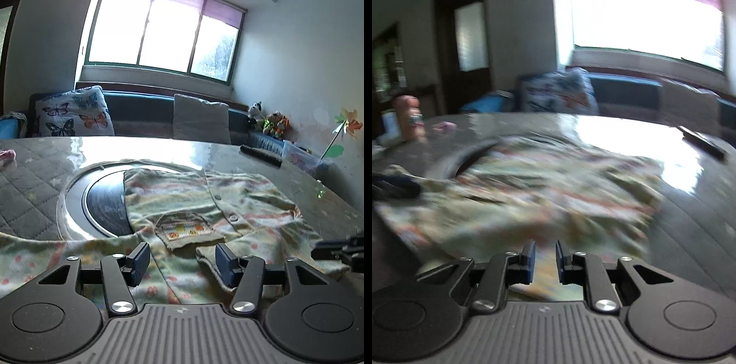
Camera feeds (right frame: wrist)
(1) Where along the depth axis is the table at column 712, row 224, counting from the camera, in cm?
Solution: roughly 23.2 cm
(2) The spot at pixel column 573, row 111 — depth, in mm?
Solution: roughly 1640 mm
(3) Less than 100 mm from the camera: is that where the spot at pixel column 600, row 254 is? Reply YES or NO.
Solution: NO
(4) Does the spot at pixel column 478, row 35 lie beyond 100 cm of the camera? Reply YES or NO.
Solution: YES
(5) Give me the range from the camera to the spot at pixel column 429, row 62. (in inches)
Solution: roughly 84.7 in
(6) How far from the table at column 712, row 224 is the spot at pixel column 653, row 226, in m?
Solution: roughly 0.104 m
